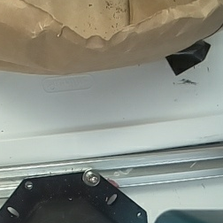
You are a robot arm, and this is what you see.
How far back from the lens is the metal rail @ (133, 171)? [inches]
About 11.1 inches from the camera.
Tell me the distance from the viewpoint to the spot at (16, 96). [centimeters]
Depth: 26.3 centimeters.
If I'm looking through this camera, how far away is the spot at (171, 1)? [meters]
Looks like 0.309 meters.
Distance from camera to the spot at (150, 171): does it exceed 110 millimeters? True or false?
True.
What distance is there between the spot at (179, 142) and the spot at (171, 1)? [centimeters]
Estimated: 13.6 centimeters.
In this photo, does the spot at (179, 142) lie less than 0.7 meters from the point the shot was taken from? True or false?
True.
